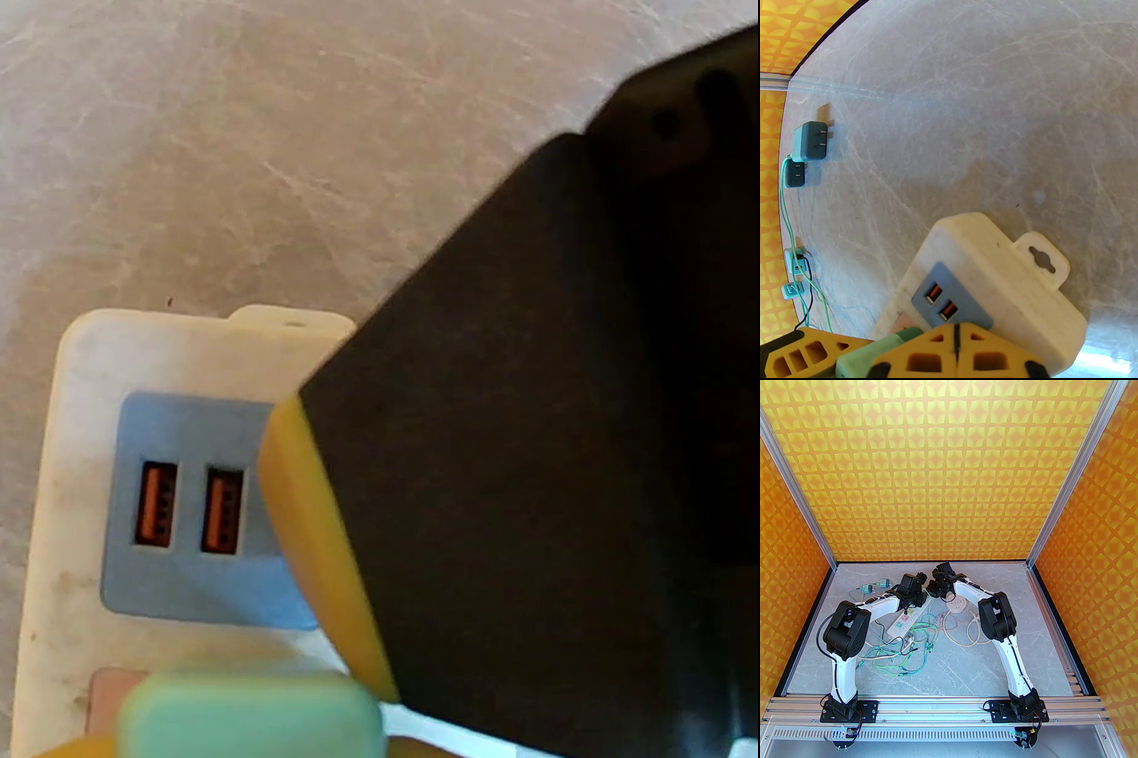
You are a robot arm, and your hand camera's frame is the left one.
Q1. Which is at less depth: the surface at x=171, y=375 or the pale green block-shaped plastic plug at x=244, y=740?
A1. the pale green block-shaped plastic plug at x=244, y=740

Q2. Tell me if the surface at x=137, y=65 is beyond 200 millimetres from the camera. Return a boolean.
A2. false

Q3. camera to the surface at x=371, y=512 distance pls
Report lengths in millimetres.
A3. 78 millimetres

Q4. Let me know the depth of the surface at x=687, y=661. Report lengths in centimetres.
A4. 6.3 centimetres

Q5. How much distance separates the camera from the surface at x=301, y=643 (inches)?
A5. 4.6 inches

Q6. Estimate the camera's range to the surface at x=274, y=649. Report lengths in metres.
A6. 0.115 metres

